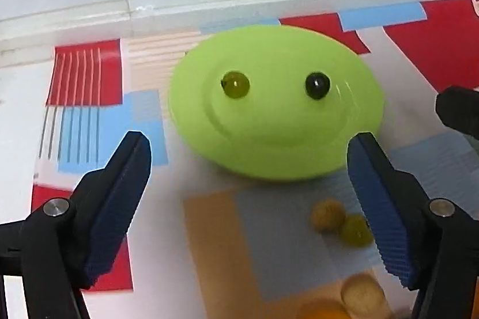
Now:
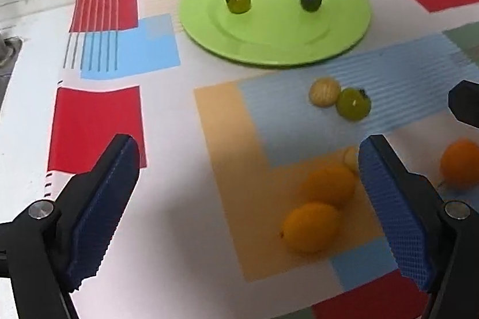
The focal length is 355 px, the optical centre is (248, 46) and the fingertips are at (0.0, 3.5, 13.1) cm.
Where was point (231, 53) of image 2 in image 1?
[226, 161]
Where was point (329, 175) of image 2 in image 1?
[325, 313]
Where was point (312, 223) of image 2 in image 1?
out of view
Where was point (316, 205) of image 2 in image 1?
out of view
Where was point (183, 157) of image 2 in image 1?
[170, 282]
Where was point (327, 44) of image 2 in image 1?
[332, 150]
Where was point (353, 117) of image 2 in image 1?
[356, 245]
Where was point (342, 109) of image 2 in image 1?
[345, 236]
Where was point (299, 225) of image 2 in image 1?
out of view
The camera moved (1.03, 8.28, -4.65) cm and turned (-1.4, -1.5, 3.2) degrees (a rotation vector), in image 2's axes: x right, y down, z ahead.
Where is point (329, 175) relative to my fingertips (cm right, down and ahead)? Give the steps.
Same point in image 1: (325, 313)
Lens distortion: too large to triangulate
Estimated depth ~ 21.9 cm
Right of the camera ~ 5.3 cm
Down from the camera ~ 8.5 cm
Offset = (right, down, depth) - fingertips = (5.3, 8.5, 21.9) - (0.0, 3.5, 13.1) = (5.3, 5.0, 8.8) cm
Would closing now pinch that exact spot? no
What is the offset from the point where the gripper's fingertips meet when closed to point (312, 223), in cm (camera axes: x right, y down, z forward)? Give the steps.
Same point in image 1: out of view, so can't triangulate
Estimated depth ~ 19.1 cm
Right of the camera ~ 3.8 cm
Down from the camera ~ 10.6 cm
Offset = (right, down, depth) - fingertips = (3.8, 10.6, 19.1) - (0.0, 3.5, 13.1) = (3.8, 7.1, 6.0) cm
Would closing now pinch that exact spot? no
